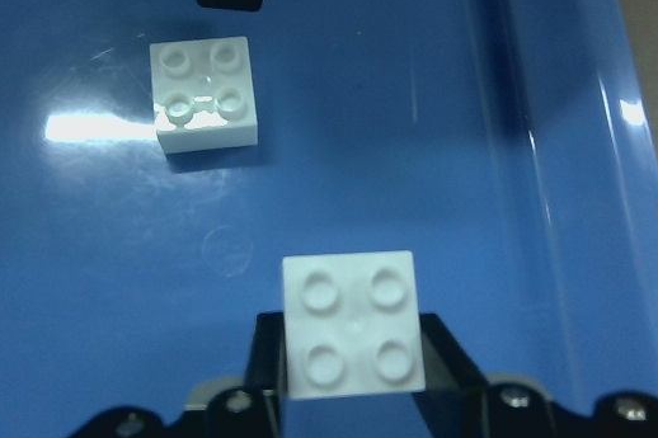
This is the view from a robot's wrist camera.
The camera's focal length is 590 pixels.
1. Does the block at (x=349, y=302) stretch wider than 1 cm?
Yes.
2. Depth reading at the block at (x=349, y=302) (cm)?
13.8 cm.
